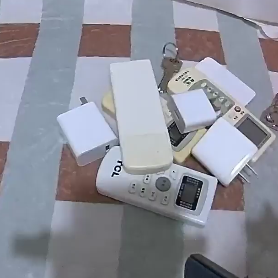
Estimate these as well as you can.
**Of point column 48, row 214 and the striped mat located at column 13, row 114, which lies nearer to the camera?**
The closer one is point column 48, row 214.

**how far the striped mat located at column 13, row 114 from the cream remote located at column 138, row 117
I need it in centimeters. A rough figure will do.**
Roughly 16cm.

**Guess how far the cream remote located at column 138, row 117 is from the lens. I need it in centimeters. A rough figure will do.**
I'd estimate 37cm.

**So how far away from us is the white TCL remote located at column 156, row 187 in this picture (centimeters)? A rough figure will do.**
Maybe 35cm.

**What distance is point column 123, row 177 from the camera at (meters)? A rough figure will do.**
Approximately 0.35m.

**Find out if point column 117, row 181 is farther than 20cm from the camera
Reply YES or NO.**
YES

